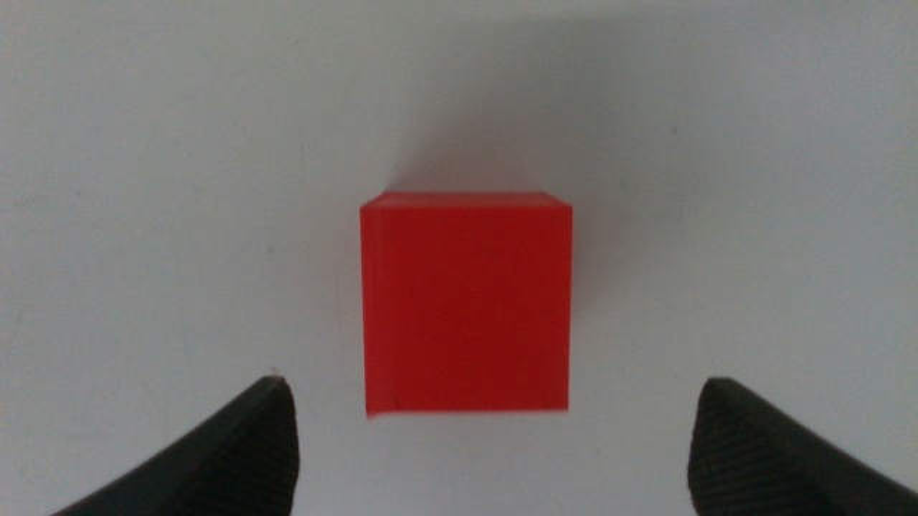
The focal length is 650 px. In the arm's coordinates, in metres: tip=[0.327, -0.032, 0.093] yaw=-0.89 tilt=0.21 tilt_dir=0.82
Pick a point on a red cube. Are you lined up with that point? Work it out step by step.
Red cube: at (466, 304)
Where the gripper would land: (492, 369)
Error right in the image ≈ -0.005 m
Error up in the image ≈ 0.016 m
Image right, in the arm's axes = (cos(yaw), sin(yaw)) = (cos(-0.89), sin(-0.89)) = (0.629, -0.777)
Image up, in the arm's axes = (-sin(yaw), cos(yaw)) = (0.777, 0.629)
Move = error right × image right + error up × image up = -0.005 × (0.629, -0.777) + 0.016 × (0.777, 0.629) = (0.009, 0.014) m
Target = tip + move = (0.327, -0.032) + (0.009, 0.014) = (0.336, -0.018) m
Length of the move = √(0.009² + 0.014²) = 0.017 m
Lined up (within 0.02 m)? 0.017 < 0.02, so yes
